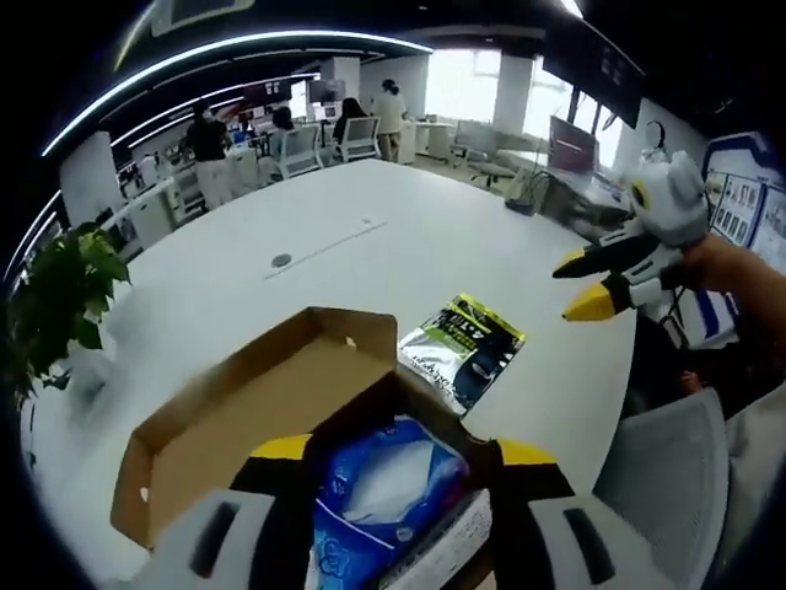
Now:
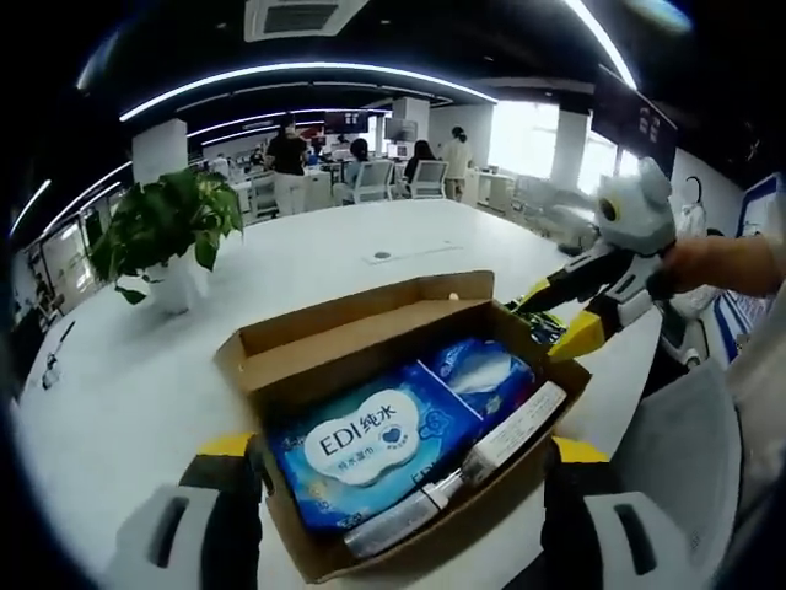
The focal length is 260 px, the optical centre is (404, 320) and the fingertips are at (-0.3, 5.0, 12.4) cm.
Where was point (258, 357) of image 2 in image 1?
[160, 458]
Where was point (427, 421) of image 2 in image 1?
[326, 554]
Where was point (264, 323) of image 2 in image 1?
[153, 418]
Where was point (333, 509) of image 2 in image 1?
out of view
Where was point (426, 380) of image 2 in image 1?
[317, 507]
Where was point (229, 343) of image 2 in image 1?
[128, 452]
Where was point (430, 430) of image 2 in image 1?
[330, 566]
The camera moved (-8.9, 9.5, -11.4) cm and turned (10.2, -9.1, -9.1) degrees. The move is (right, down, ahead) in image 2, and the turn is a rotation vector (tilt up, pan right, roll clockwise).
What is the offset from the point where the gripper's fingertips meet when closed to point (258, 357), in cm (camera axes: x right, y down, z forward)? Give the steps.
Match in image 1: (160, 458)
Lens distortion: too large to triangulate
Depth by eye ≈ 28.6 cm
Right of the camera ≈ -18.4 cm
Down from the camera ≈ 4.5 cm
Offset = (right, down, depth) - fingertips = (-18.4, 4.5, 28.6) - (-0.3, 5.0, 12.4) = (-18.1, -0.5, 16.2) cm
Would the fingertips close on that exact spot? no
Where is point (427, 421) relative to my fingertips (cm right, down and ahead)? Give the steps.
Match in image 1: (326, 554)
Lens distortion: too large to triangulate
Depth by eye ≈ 21.7 cm
Right of the camera ≈ 2.0 cm
Down from the camera ≈ 8.9 cm
Offset = (right, down, depth) - fingertips = (2.0, 8.9, 21.7) - (-0.3, 5.0, 12.4) = (2.3, 3.9, 9.3) cm
Would the fingertips close on that exact spot? no
